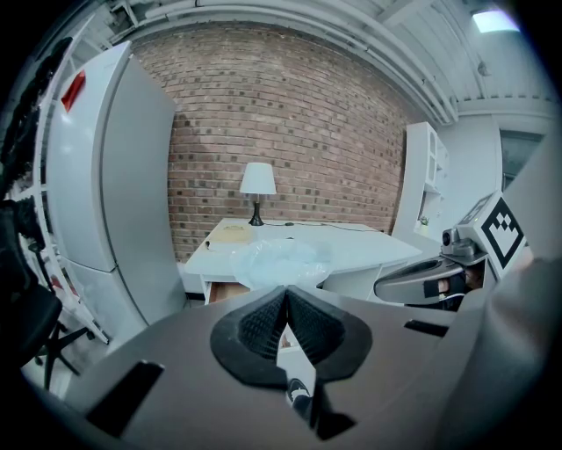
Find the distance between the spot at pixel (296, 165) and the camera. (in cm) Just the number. 91.3
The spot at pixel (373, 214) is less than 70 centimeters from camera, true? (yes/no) No.
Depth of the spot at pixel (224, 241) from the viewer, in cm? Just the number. 45.7
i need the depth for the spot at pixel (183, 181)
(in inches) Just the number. 29.7
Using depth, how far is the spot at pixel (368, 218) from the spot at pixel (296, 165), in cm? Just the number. 91.3
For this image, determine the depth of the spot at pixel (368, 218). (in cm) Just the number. 121.9
